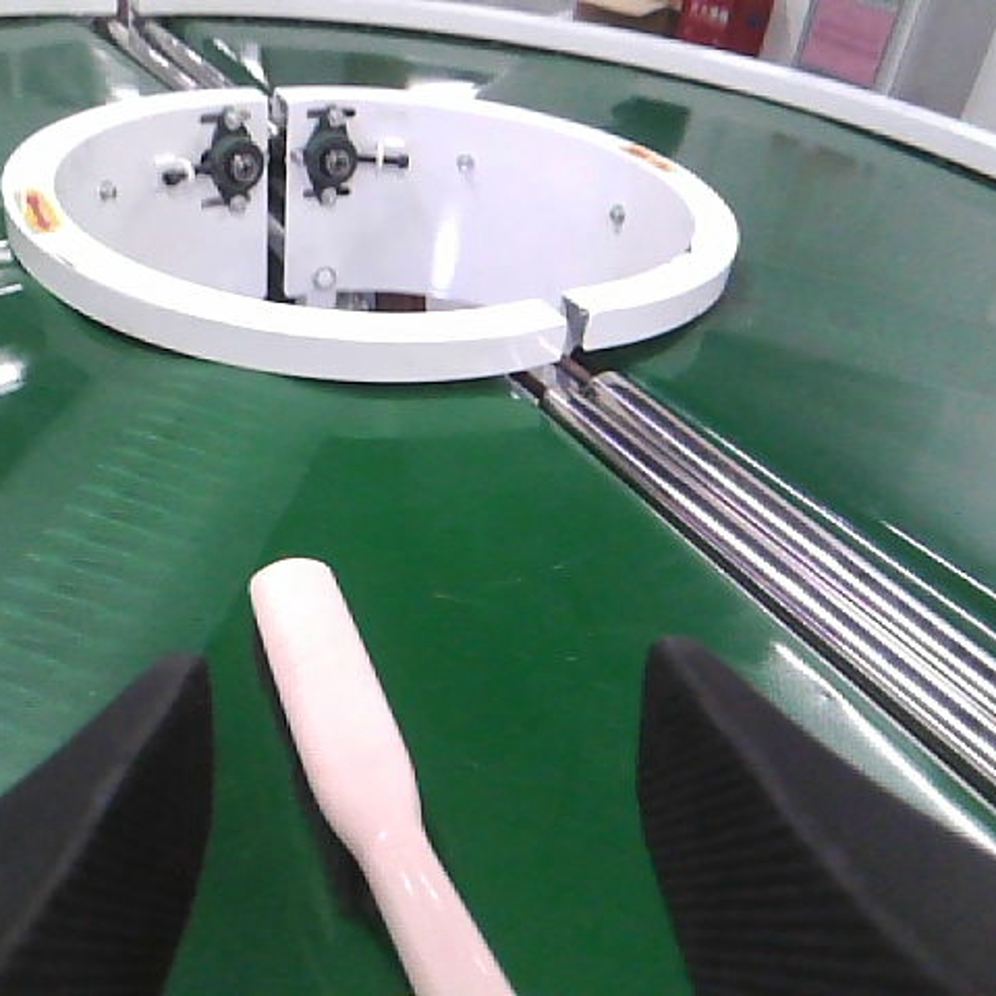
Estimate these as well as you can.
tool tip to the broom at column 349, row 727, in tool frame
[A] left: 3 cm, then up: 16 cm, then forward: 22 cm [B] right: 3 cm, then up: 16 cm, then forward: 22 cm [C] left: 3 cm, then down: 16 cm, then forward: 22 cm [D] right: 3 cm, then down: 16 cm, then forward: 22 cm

C

